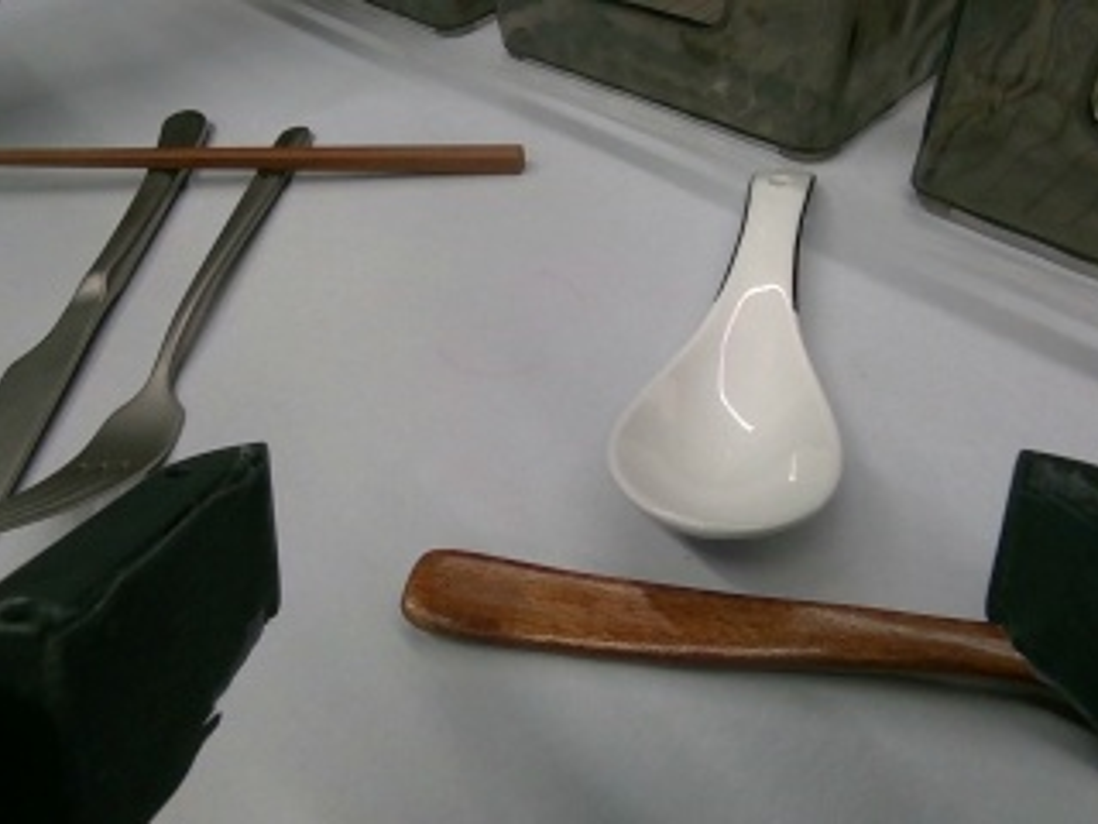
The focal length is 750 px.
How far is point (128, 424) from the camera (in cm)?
18.8
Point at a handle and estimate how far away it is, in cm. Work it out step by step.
Pixel: (705, 619)
Edges: (719, 664), (728, 596)
Apparent span = sqrt((728 - 719)**2 + (664 - 596)**2) = 69 px
True span ~ 1.1 cm
Distance from the camera = focal length * true span / apparent span = 750 * 1.1 / 69 = 12.0 cm
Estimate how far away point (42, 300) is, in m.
0.233
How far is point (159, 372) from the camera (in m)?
0.199
